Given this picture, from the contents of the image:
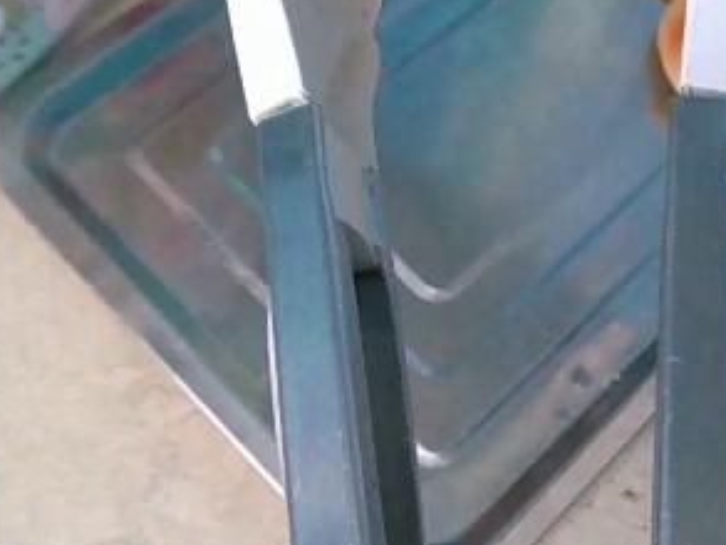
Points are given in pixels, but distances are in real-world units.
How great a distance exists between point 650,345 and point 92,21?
253 millimetres

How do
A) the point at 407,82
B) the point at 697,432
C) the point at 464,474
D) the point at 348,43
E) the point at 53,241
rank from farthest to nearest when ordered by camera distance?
the point at 407,82
the point at 53,241
the point at 464,474
the point at 348,43
the point at 697,432

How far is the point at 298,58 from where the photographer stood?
0.331 ft

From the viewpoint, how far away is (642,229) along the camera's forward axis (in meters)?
0.381

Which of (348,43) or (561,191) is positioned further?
(561,191)

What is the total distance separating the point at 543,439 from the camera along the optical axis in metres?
0.351

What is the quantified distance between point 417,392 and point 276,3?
0.268m

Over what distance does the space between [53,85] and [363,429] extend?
1.126ft

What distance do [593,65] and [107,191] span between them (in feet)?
0.668

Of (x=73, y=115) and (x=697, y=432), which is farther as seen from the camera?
(x=73, y=115)

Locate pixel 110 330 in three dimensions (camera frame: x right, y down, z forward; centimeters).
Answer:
(-9.0, 2.1, 37.1)

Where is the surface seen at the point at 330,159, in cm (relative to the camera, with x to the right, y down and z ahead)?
(-0.3, -1.1, 9.7)

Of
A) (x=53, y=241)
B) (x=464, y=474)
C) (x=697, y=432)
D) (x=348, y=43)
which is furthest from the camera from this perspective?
(x=53, y=241)

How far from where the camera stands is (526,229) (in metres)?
0.382

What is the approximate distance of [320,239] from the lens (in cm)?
9.3

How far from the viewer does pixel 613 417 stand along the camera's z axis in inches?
13.84

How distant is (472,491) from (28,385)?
16.1 cm

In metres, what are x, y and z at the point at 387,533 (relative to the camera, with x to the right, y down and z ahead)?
(0.002, 0.024, 0.088)

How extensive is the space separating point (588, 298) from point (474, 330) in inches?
1.84

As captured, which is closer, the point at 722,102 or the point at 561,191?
the point at 722,102

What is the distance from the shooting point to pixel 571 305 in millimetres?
370

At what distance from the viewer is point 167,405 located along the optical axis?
36.0cm

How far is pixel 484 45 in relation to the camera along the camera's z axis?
412mm
